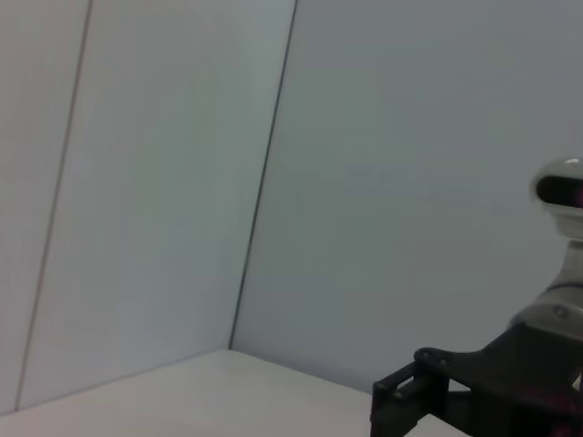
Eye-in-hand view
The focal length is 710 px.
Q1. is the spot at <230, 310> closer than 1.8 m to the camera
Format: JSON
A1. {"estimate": true}

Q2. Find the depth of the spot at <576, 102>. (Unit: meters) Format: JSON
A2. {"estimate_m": 0.834}

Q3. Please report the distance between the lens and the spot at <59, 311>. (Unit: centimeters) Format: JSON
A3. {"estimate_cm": 62.1}

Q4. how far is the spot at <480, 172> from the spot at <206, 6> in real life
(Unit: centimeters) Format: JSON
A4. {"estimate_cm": 37.9}

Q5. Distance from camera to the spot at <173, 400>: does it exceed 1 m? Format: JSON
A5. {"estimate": false}

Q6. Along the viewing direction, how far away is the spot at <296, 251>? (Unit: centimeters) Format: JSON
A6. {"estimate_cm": 95.2}

